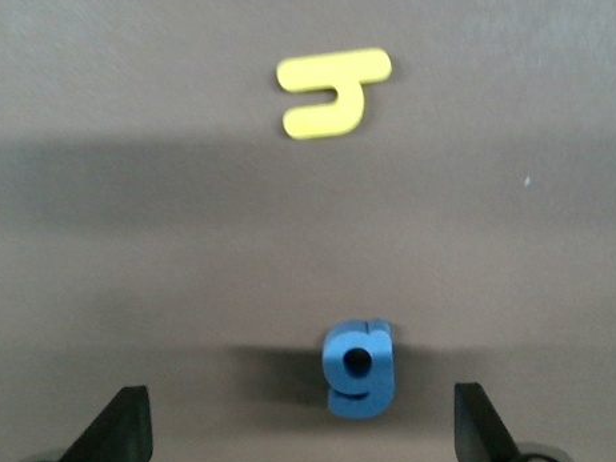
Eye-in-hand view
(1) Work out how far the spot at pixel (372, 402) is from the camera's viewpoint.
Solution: about 17.7 centimetres
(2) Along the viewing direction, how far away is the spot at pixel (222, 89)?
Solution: about 16.2 centimetres
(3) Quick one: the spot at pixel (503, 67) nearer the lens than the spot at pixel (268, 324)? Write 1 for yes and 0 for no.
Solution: 1
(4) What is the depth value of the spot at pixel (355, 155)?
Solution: about 16.3 centimetres
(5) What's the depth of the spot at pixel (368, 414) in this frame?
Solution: about 17.9 centimetres
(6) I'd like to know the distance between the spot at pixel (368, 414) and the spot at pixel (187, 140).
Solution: about 11.0 centimetres
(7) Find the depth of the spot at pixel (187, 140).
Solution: about 16.7 centimetres
